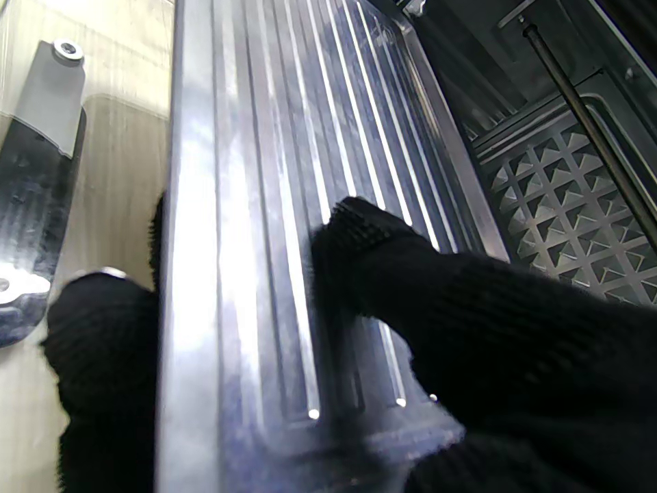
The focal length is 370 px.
Input: Would you say the tray at pixel [246, 205] sits under 2 in away from the camera? True or false?
Output: false
Input: Looking at this photo, what's the depth of the spot at pixel [272, 106]? Answer in inches. Number only.
Output: 4.6
Input: From where this photo was taken, how far away is the spot at pixel [254, 105]? Answer in inches. Number only.
Output: 4.3
Input: Find the difference in distance from the camera, the spot at pixel [393, 52] versus the spot at pixel [66, 216]. Answer in inches. Number only.
Output: 2.2
Input: I'd like to know the distance between the spot at pixel [331, 137] and the tray at pixel [246, 205]. Answer in inches. Number only.
Output: 2.0
Input: Does the spot at pixel [331, 137] or the spot at pixel [121, 326] sit farther from the camera?
Output: spot at pixel [331, 137]
